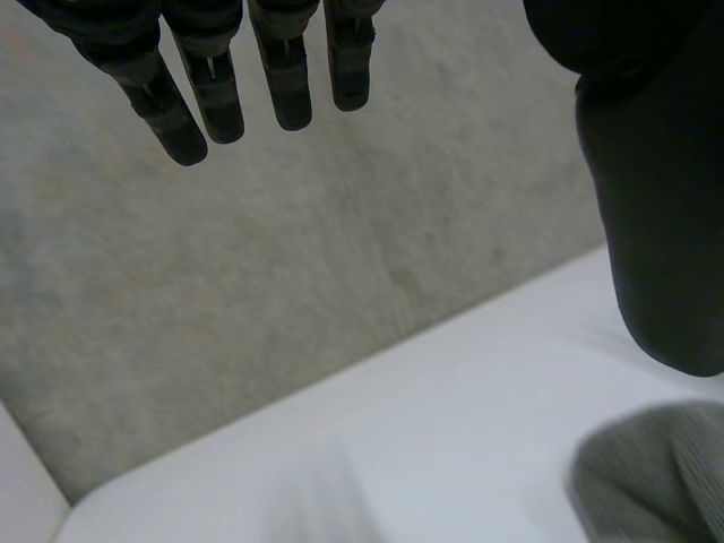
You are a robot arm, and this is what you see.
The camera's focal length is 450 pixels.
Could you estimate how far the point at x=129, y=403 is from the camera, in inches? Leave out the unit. 25.6
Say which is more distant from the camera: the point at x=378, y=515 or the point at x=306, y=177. point at x=306, y=177
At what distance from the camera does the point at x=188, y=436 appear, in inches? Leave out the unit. 26.9
